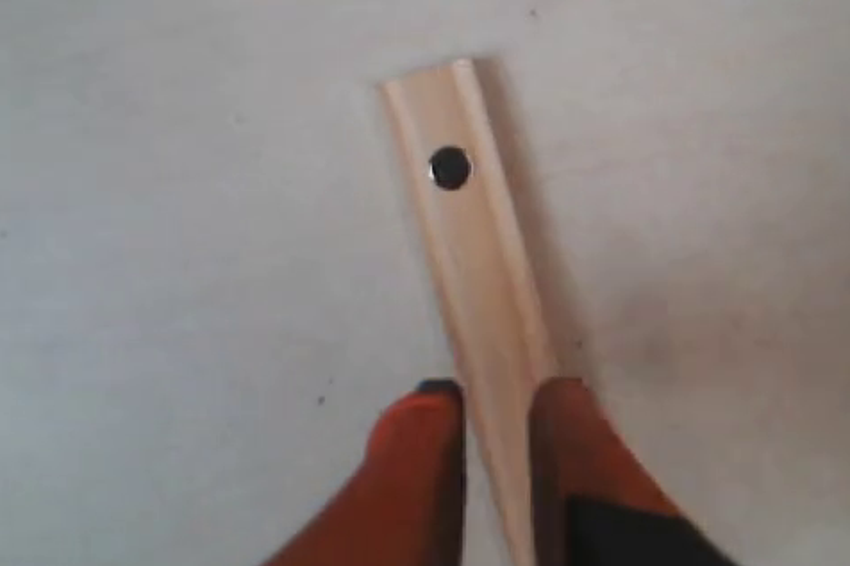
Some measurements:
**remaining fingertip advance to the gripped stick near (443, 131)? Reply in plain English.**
Only counting the approach direction, the gripped stick near (443, 131) is forward of the fingertip plane by 4.0 centimetres.

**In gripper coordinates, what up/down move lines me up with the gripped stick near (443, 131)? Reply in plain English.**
The up/down offset of the gripped stick near (443, 131) from the tool axis, in the end effector's frame, is 3.3 centimetres up.

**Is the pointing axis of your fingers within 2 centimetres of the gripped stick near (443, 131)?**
No.

